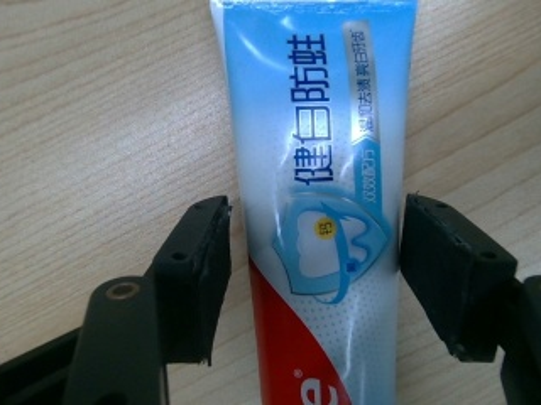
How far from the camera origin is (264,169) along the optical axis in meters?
0.099

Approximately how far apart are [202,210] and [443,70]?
0.280 ft

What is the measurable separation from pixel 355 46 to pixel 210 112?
1.91 inches

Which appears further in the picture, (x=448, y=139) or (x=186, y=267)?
(x=448, y=139)

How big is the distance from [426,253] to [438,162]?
4.5cm

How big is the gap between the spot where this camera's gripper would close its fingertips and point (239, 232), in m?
0.025

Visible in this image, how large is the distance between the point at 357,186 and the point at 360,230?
0.012 meters

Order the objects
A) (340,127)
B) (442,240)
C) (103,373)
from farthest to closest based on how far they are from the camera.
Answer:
(340,127), (442,240), (103,373)

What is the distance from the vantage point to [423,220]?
0.282ft

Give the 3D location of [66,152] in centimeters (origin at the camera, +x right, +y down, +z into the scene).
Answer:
(-6.8, -1.7, 12.3)

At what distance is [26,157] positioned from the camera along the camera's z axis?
12.4 cm

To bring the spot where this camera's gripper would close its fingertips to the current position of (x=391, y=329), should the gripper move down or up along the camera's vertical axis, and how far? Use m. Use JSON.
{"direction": "down", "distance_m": 0.029}

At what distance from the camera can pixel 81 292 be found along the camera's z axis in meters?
0.130

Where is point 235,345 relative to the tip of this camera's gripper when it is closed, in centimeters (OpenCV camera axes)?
(-2.4, 4.3, 1.6)

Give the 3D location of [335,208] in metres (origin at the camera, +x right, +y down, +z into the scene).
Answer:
(0.017, 0.002, 0.097)

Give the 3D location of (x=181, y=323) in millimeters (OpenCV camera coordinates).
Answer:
(-17, 23, 71)

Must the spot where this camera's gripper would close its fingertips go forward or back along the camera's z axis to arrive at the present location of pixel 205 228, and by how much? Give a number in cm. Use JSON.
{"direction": "back", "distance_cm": 3.2}

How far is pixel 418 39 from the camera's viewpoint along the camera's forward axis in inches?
4.39

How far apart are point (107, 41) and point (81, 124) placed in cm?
2.8

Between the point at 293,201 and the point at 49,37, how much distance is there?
0.312 ft

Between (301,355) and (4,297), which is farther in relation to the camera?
(4,297)

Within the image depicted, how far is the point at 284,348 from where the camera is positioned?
9.8 cm

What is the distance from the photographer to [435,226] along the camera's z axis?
7.9cm

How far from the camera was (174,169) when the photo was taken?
12.2cm

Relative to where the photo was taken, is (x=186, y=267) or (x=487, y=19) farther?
(x=487, y=19)

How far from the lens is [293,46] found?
10.0 centimetres

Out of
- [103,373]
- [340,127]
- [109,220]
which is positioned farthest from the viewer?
[109,220]
